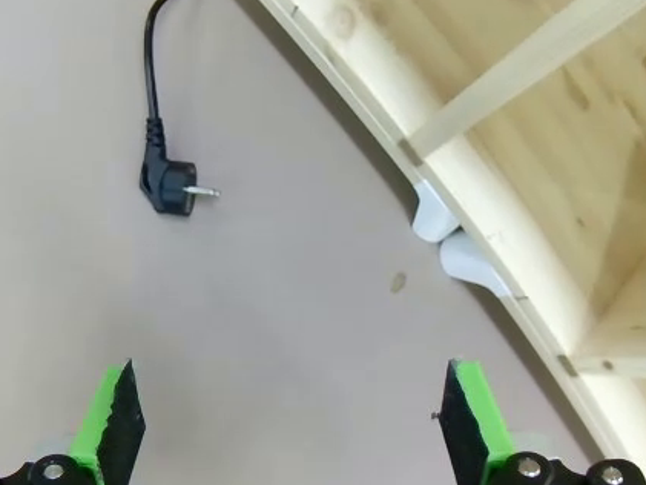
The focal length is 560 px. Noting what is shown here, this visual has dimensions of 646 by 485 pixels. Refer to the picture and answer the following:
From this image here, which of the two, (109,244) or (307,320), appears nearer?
(109,244)

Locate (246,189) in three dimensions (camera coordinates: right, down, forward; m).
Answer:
(-0.054, -0.037, 0.389)

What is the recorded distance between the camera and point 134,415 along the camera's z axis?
0.129 metres

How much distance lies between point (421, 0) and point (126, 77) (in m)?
0.223

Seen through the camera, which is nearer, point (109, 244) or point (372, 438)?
point (109, 244)

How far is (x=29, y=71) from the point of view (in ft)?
1.180

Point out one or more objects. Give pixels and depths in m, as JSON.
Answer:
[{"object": "plug", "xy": [171, 183], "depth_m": 0.349}]

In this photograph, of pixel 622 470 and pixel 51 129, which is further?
pixel 51 129

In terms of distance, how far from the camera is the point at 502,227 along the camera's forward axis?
14.12 inches

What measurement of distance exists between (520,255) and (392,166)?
0.400ft

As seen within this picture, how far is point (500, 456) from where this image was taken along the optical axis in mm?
99

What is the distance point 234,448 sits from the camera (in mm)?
360

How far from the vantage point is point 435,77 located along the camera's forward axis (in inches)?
14.26

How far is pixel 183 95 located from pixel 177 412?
22.5cm

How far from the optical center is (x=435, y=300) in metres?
0.414

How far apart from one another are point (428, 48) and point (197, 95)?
171 mm

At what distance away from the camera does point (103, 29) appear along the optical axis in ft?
1.244

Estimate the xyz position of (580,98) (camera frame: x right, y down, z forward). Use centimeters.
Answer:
(20.5, -11.1, 39.6)
